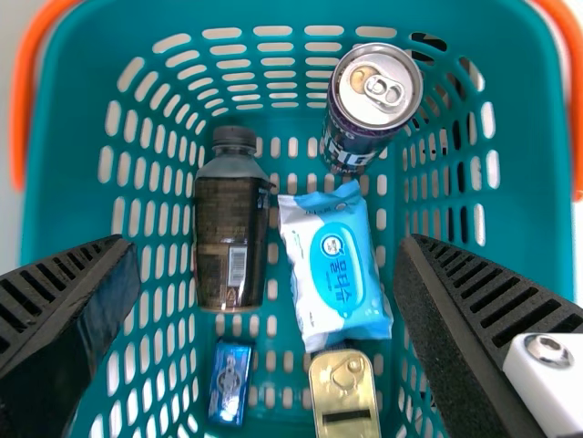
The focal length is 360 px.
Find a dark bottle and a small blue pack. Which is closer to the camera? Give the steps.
Dark bottle: pixel (228, 228), depth ≈ 30.1 cm
Small blue pack: pixel (230, 382), depth ≈ 34.0 cm
Depths: 30.1 < 34.0
Closer: dark bottle
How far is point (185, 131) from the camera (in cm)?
31.5
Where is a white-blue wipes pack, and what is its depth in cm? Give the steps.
Pixel: (338, 269)
Opposite edges: (318, 191), (347, 338)
Span in pixels = √((347 - 318)² + (338 - 191)²) = 150 px
Physical span ≈ 14.0 cm
Depth = focal length × physical span / span in pixels = 360 × 14.0 / 150 = 33.6 cm
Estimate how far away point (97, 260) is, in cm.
9.9
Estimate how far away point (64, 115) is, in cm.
18.4
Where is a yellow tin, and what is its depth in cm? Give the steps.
Pixel: (345, 391)
Opposite edges: (312, 399), (374, 391)
Span in pixels = √((374 - 312)² + (399 - 391)²) = 63 px
Physical span ≈ 5.5 cm
Depth = focal length × physical span / span in pixels = 360 × 5.5 / 63 = 31.4 cm
